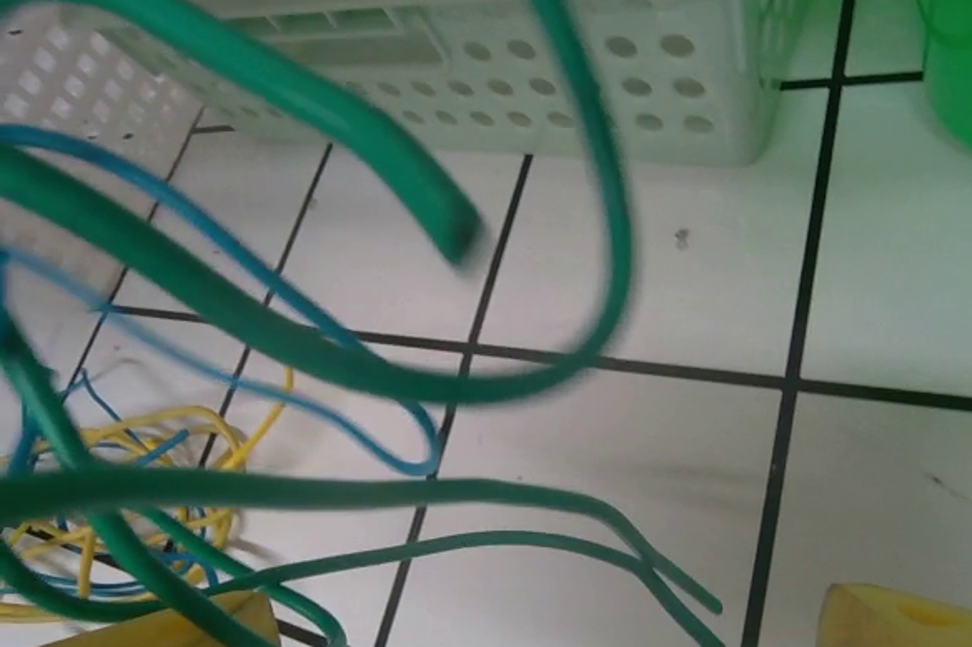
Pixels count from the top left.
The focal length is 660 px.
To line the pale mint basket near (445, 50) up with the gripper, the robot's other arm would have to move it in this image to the right.
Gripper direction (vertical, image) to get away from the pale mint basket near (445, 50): down.
